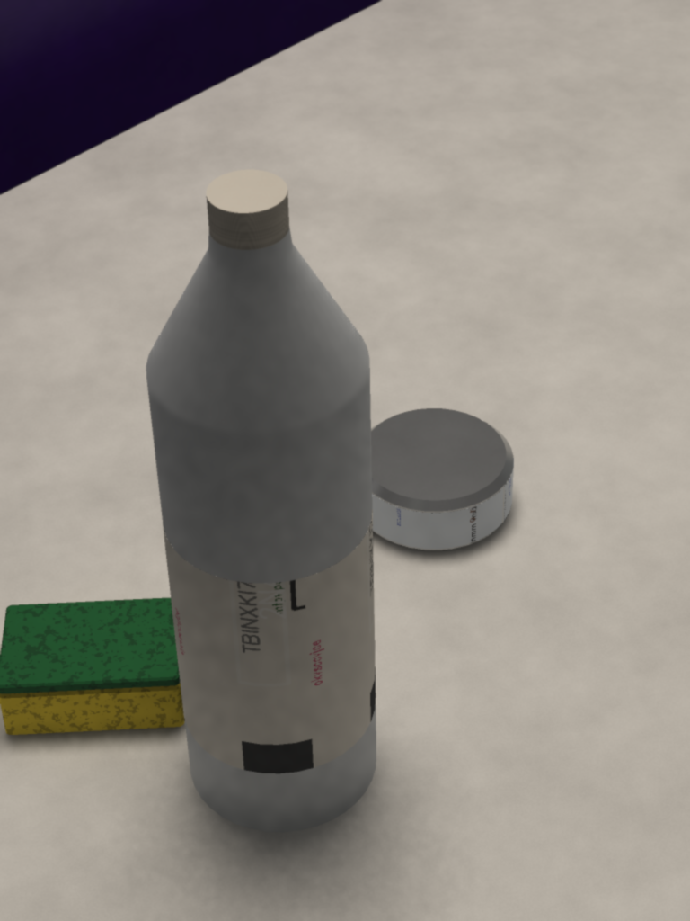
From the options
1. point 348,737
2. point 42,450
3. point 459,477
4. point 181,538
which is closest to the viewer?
point 181,538

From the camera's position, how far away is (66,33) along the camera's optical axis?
1.389 meters

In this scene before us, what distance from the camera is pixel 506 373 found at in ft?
3.687

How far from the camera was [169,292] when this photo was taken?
47.08 inches

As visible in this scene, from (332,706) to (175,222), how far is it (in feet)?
1.702

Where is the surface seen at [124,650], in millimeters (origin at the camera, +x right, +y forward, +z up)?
(-105, 906, -90)

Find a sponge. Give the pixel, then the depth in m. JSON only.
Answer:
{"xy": [90, 666], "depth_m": 0.898}

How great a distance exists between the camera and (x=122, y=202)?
127.8 cm

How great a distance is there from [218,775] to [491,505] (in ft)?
0.749

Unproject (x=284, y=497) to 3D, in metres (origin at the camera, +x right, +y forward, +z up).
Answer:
(-0.023, 0.738, -0.014)

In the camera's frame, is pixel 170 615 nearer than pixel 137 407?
Yes

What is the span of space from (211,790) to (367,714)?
0.080 meters

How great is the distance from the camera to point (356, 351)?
73.9 centimetres

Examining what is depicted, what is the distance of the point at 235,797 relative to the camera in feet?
2.809

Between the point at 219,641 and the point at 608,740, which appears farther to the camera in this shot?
the point at 608,740

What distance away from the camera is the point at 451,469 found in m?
1.004

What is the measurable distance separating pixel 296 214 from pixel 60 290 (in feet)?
0.555

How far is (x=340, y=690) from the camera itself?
0.820 m
